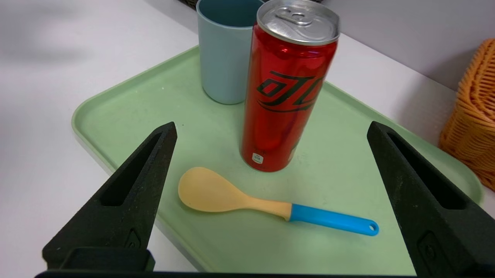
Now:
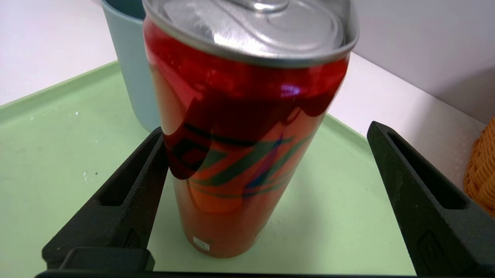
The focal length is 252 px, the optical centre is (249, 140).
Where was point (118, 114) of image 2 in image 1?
[189, 89]
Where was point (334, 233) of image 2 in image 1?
[340, 163]
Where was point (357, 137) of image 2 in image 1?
[357, 103]
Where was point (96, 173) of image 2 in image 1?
[182, 124]
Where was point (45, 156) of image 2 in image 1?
[150, 115]
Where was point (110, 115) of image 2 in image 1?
[184, 89]
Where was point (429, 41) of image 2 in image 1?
[419, 31]
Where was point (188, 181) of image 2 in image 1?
[263, 106]
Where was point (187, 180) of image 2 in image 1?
[262, 106]
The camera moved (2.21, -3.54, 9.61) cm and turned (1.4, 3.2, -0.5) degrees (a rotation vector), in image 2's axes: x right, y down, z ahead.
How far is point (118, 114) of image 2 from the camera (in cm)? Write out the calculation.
Match in image 1: (189, 89)
Lens distortion: small
Corrected for the turn = (189, 89) rotated by (-1.4, -3.2, 0.5) degrees = (175, 94)
Disparity in x = 175 - 118 = 57 px
Pixels from centre = 175 - 249 = -74 px
Depth = (focal length * move right - pixels from centre * move ahead) / disparity = (252 * 2.21 - (-74) * 9.61) / 57 = (556.92 - (-711.14)) / 57 = 1268.06 / 57 = 22.2 cm
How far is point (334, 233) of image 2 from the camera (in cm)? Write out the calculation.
Match in image 1: (340, 163)
Lens distortion: small
Corrected for the turn = (340, 163) rotated by (-1.4, -3.2, 0.5) degrees = (324, 169)
Disparity in y = 169 - 233 = -64 px
Pixels from centre = 169 - 140 = 29 px
Depth = (focal length * move down - pixels from centre * move ahead) / disparity = (252 * (-3.54) - 29 * 9.61) / (-64) = (-892.08 - 278.69) / (-64) = -1170.77 / (-64) = 18.3 cm
